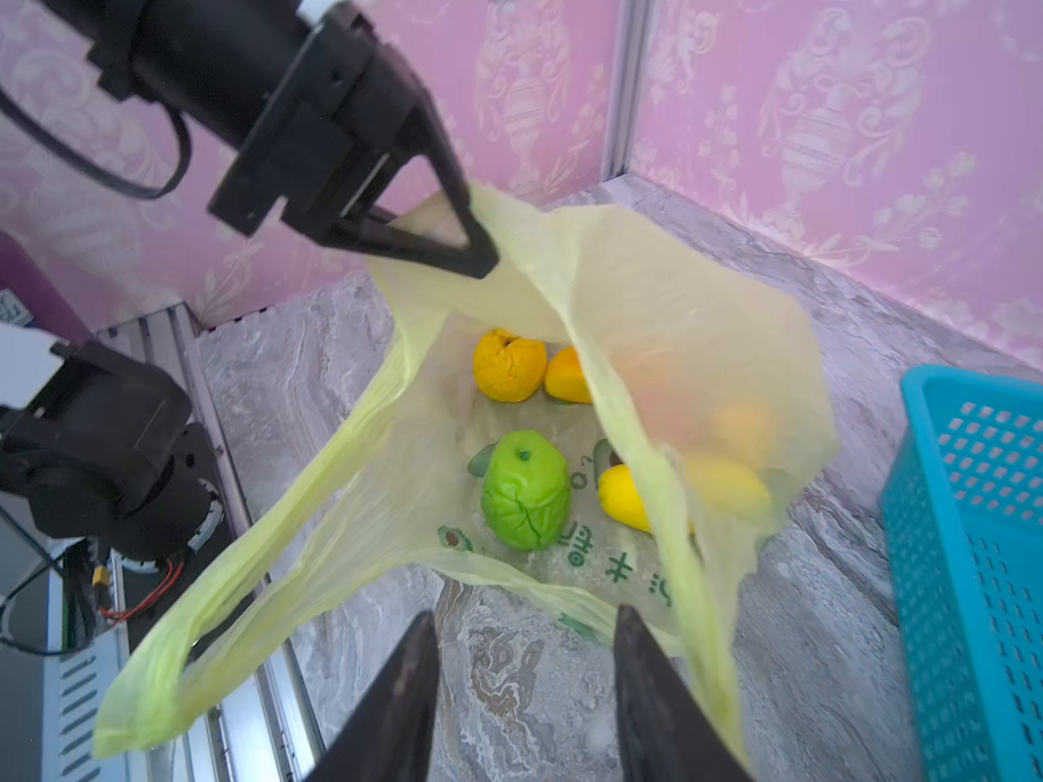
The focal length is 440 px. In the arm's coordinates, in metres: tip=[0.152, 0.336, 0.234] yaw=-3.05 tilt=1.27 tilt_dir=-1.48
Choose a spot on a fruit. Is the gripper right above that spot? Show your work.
Fruit: pixel (526, 491)
Where the gripper would land: (521, 777)
Gap right in the image ≈ 0.005 m
Gap up in the image ≈ 0.133 m
Image right, in the arm's axes = (cos(yaw), sin(yaw)) = (cos(-3.05), sin(-3.05)) = (-0.996, -0.091)
Image up, in the arm's axes = (-sin(yaw), cos(yaw)) = (0.091, -0.996)
Move = gap right × image right + gap up × image up = 0.005 × (-0.996, -0.091) + 0.133 × (0.091, -0.996) = (0.007, -0.133) m
New position = tip + move = (0.152, 0.336) + (0.007, -0.133) = (0.159, 0.203) m
Length of the move = √(0.007² + (-0.133)²) = 0.133 m
Lined up (within 0.02 m)? 0.133 ≥ 0.02, so no
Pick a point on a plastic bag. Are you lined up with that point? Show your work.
Plastic bag: pixel (673, 324)
Where the gripper would land: (521, 777)
Gap right in the image ≈ 0.082 m
Gap up in the image ≈ 0.153 m
Image right, in the arm's axes = (cos(yaw), sin(yaw)) = (cos(-3.05), sin(-3.05)) = (-0.996, -0.091)
Image up, in the arm's axes = (-sin(yaw), cos(yaw)) = (0.091, -0.996)
Move = gap right × image right + gap up × image up = 0.082 × (-0.996, -0.091) + 0.153 × (0.091, -0.996) = (-0.068, -0.160) m
New position = tip + move = (0.152, 0.336) + (-0.068, -0.160) = (0.084, 0.176) m
Length of the move = √((-0.068)² + (-0.160)²) = 0.174 m
Lined up (within 0.02 m)? 0.174 ≥ 0.02, so no
